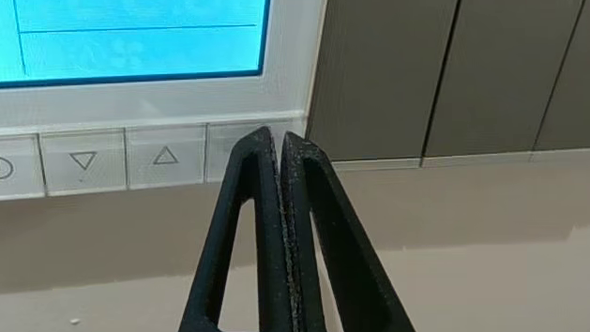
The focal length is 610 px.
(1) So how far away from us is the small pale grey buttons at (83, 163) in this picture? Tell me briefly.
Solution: Approximately 0.116 metres.
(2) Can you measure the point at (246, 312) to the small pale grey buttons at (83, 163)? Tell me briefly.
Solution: About 0.084 metres.
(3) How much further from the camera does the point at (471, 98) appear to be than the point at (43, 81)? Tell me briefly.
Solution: Something like 0.033 metres.
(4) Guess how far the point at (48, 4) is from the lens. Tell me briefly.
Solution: Around 0.098 metres.
